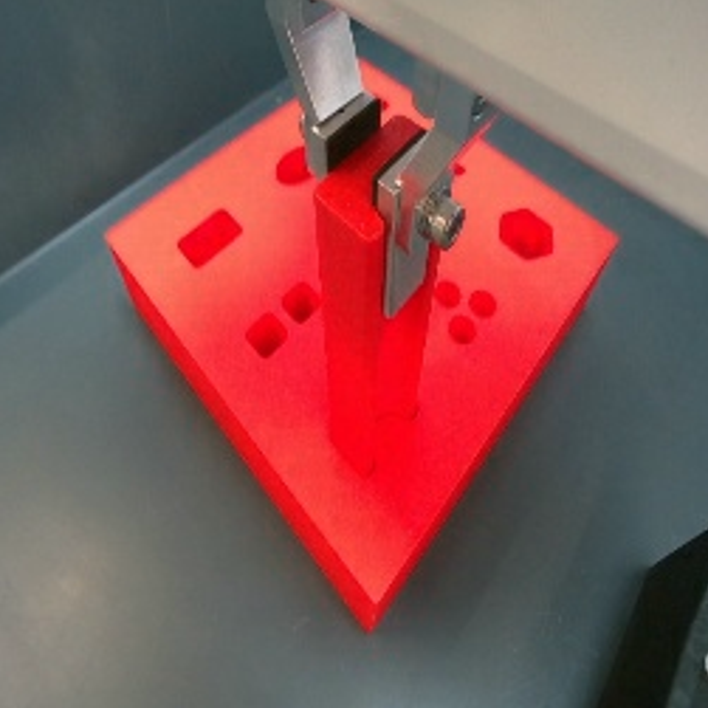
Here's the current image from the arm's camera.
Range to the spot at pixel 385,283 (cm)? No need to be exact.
14
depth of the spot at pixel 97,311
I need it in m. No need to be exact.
0.30
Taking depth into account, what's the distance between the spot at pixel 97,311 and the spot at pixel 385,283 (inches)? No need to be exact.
10
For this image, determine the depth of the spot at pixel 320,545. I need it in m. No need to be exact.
0.20
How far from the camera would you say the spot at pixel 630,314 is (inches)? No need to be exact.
12
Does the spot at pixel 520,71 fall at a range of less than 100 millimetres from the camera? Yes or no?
Yes
